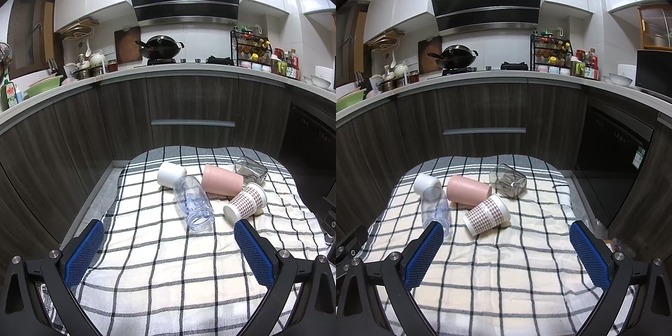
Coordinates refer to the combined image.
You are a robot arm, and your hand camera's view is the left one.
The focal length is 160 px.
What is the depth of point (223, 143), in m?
1.108
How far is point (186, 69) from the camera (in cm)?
80.3
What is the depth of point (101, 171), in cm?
116.2
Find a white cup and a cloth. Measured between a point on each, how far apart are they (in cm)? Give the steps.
White cup: at (171, 173), depth ≈ 41.1 cm
Cloth: at (171, 258), depth ≈ 28.6 cm
Difference across the image ≈ 16.8 cm
Depth difference = 41.1 - 28.6 = 12.5 cm
Straight-line distance = √(difference across the image² + depth difference²) = √(16.8² + 12.5²) = 20.9 cm
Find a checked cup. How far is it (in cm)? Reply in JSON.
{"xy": [245, 204], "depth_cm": 31.6}
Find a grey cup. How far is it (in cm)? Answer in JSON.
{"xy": [252, 170], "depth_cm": 45.9}
